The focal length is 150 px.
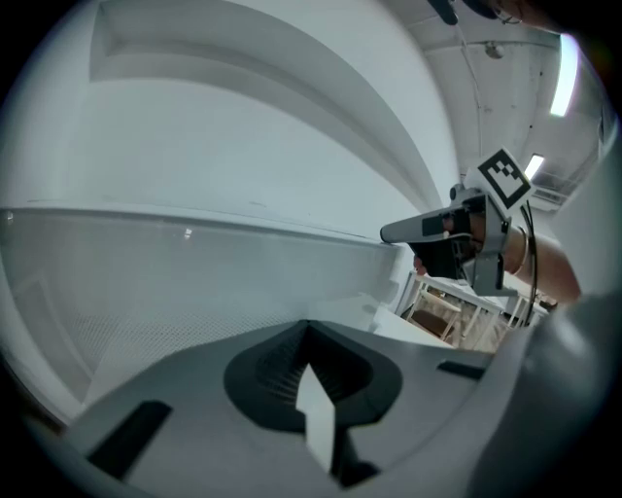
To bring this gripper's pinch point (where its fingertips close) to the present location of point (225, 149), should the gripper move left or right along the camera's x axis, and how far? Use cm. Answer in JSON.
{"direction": "left", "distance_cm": 21.5}

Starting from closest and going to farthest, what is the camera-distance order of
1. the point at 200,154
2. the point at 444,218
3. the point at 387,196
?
the point at 444,218 → the point at 200,154 → the point at 387,196

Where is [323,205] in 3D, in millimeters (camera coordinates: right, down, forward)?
(44, -153, 504)

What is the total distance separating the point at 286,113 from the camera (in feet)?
1.104

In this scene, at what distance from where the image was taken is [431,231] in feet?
0.424

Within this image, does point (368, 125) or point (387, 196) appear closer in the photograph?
point (368, 125)

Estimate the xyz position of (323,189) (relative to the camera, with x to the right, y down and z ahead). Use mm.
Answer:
(43, -208, 485)

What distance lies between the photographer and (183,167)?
0.245 meters

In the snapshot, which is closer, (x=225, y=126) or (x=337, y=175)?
(x=225, y=126)

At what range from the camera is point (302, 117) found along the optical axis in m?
0.367

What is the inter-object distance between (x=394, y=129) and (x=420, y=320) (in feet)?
4.558

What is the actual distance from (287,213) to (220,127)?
294 millimetres

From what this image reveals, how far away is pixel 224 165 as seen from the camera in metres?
0.300

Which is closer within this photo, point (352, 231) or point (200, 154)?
point (200, 154)

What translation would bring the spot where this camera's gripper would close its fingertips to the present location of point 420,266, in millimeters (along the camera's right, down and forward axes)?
(141, -30, 62)

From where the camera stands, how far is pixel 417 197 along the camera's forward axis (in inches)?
40.80

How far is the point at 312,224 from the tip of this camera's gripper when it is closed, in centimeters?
41.1

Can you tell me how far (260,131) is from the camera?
320 mm

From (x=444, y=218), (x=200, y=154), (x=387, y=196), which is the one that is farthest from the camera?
(x=387, y=196)

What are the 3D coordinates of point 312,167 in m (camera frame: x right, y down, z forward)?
(0.006, -0.264, 0.439)

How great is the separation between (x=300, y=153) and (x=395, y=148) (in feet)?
1.772

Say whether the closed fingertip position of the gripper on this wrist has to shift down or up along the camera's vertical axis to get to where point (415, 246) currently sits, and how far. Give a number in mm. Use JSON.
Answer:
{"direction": "up", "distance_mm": 57}

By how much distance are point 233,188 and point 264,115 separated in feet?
0.737

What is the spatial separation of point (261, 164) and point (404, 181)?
93.4 centimetres

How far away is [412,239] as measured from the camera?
5.85 inches

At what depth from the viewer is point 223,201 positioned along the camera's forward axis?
12.65 inches

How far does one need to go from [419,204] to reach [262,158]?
1331 mm
